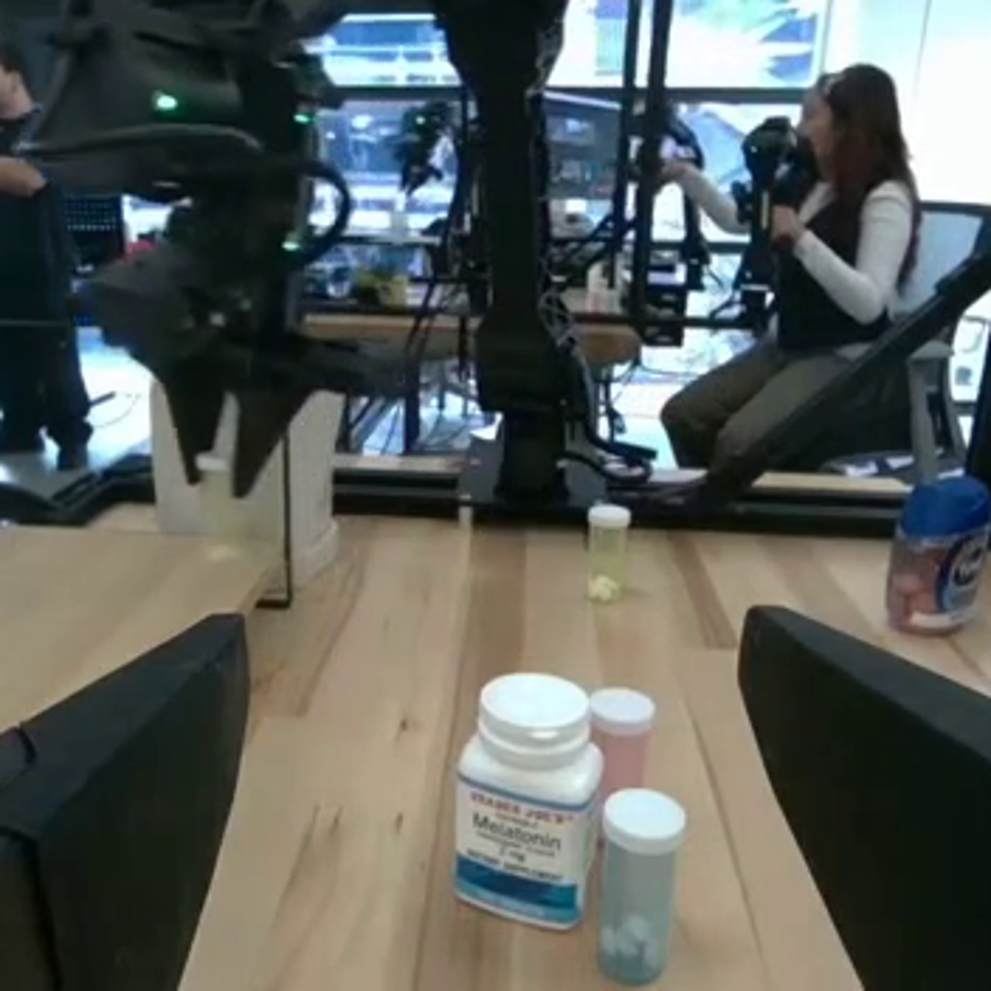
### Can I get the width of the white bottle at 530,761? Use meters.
About 0.050 meters across.

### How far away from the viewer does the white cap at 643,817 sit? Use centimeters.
It's 29.7 centimeters away.

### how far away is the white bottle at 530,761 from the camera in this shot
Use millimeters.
312 millimeters or so.

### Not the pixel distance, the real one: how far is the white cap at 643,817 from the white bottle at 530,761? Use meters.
It's about 0.041 meters.

